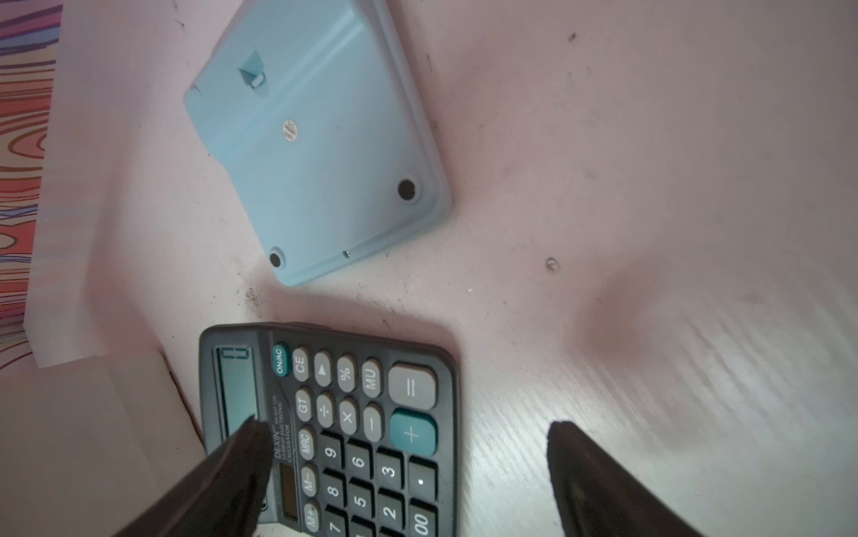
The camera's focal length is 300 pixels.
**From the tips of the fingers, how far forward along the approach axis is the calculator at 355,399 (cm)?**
4.9 cm

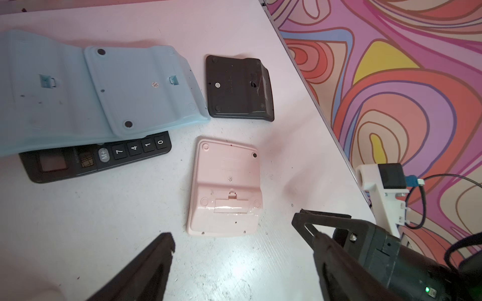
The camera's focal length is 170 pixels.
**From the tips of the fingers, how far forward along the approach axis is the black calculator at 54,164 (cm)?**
9.4 cm

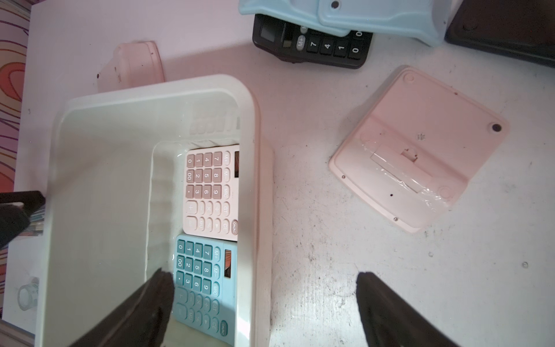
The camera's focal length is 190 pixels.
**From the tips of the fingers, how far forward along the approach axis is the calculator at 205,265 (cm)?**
12.0 cm

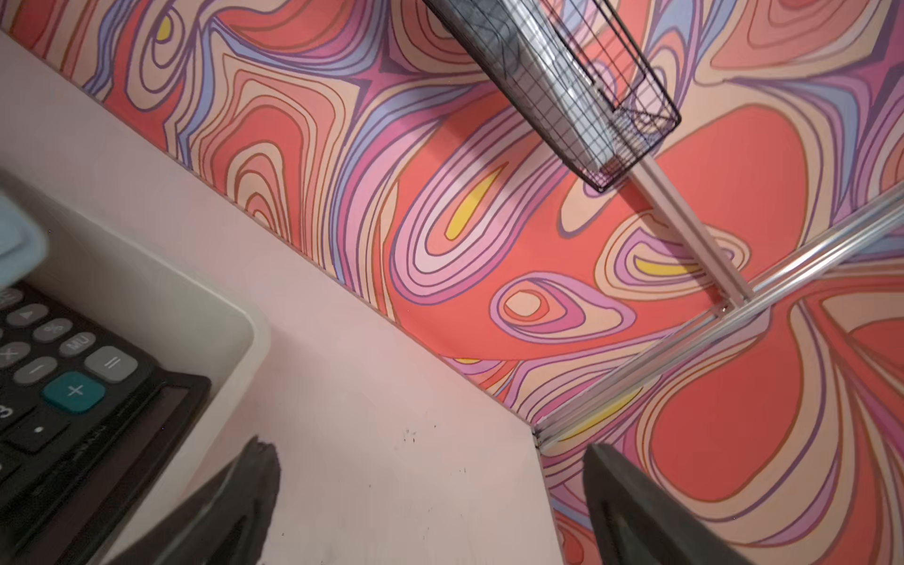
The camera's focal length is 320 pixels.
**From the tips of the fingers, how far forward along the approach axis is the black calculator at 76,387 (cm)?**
7.6 cm

